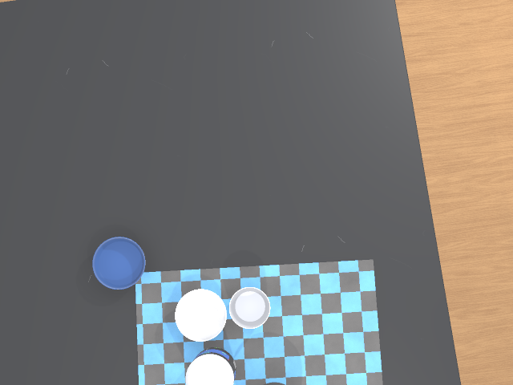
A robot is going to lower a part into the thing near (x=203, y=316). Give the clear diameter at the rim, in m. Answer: 0.083 m.
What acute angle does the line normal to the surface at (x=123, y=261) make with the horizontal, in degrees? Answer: 90 deg.
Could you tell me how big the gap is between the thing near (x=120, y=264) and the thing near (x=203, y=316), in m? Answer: 0.077 m.
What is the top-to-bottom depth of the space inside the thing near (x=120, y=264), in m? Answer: 0.015 m.
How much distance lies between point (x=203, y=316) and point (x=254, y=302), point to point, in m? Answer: 0.088 m.
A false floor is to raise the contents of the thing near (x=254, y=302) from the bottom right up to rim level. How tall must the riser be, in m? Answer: 0.054 m.
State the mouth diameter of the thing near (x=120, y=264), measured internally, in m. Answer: 0.086 m.
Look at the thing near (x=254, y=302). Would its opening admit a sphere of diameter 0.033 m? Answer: Yes.
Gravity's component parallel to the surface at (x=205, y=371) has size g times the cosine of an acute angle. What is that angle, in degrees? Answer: 90 deg.
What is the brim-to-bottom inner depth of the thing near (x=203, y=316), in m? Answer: 0.023 m.
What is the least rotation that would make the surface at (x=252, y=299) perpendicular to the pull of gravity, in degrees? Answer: 0 deg.
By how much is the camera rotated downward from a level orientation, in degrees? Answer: 83 deg.
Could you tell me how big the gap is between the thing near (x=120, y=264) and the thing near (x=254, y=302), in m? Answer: 0.157 m.
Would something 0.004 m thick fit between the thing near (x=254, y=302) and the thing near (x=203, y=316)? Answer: Yes.
